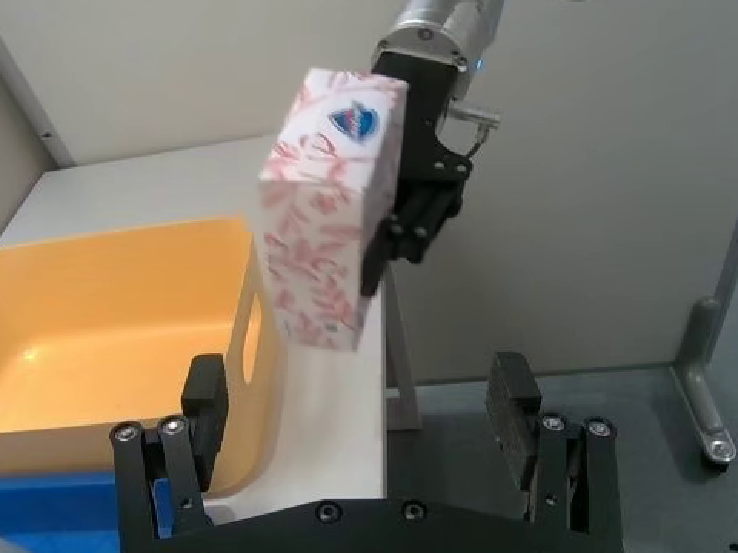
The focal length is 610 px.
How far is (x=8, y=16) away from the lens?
27.72 inches

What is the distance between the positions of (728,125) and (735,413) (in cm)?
73.0

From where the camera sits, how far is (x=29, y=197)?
799 mm

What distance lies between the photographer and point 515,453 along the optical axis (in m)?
0.154

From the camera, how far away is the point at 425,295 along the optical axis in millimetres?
1103

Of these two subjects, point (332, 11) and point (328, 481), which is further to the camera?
point (332, 11)

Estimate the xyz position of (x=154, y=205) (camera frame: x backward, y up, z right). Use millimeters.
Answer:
(-742, 89, -267)

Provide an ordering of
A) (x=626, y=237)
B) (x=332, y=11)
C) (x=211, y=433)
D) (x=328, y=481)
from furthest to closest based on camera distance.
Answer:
(x=626, y=237), (x=332, y=11), (x=328, y=481), (x=211, y=433)

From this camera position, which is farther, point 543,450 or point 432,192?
point 432,192

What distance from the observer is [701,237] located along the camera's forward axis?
3.424 feet

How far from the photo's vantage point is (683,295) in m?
1.143

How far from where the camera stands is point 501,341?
3.971 feet

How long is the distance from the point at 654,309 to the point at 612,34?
0.590m

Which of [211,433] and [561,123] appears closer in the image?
[211,433]

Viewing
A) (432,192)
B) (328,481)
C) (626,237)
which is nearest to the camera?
(432,192)

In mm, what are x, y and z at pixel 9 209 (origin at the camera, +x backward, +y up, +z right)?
(-761, 87, -466)

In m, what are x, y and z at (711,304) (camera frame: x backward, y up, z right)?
(-1.169, -0.055, 0.645)

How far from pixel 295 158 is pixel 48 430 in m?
0.253

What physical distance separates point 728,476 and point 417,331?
688mm

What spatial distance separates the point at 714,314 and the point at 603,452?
120.7cm

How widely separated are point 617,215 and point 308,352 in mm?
680

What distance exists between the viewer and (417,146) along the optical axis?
0.966ft

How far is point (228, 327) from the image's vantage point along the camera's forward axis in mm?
520
